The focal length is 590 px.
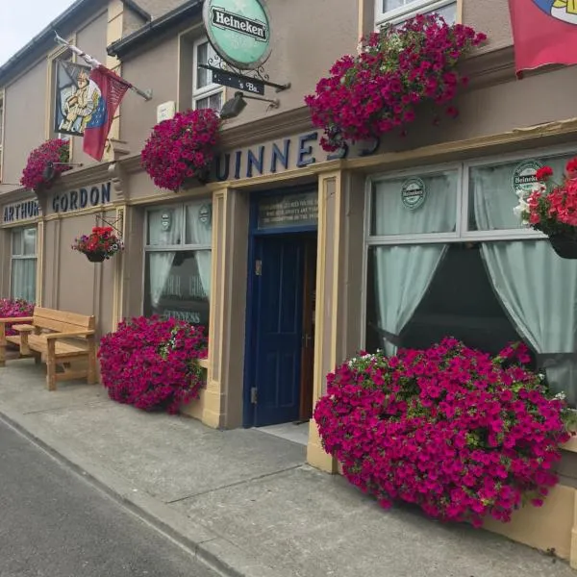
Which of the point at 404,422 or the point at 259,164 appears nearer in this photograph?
the point at 404,422

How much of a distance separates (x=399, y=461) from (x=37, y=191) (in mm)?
9171

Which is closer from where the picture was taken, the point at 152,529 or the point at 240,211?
the point at 152,529

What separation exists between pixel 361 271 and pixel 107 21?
672cm

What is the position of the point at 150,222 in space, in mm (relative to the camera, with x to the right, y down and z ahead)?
(-2023, -966, 8594)

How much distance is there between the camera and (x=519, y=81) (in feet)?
13.6

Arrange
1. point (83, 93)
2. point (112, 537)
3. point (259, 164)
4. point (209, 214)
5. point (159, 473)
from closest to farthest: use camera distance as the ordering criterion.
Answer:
point (112, 537), point (159, 473), point (259, 164), point (209, 214), point (83, 93)

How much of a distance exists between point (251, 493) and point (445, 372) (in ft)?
6.00

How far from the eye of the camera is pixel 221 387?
6656mm

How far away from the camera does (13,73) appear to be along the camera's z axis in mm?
12711

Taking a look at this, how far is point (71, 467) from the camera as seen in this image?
535 centimetres

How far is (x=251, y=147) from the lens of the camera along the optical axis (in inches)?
255

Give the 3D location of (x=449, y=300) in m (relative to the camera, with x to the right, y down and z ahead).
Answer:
(1.32, 0.10, 4.79)

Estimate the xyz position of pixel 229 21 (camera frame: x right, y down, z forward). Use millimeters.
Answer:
(-560, -2527, 5551)

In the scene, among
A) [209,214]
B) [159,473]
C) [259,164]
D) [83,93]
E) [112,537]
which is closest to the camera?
[112,537]

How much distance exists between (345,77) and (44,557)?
4.07 meters

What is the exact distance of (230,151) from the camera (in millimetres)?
6766

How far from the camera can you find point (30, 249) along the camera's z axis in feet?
40.6

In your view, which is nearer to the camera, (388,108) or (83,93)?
(388,108)

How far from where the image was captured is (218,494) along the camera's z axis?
4.66 metres

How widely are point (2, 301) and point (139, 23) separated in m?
6.50

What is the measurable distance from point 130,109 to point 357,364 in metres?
5.72

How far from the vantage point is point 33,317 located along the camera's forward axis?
1052cm
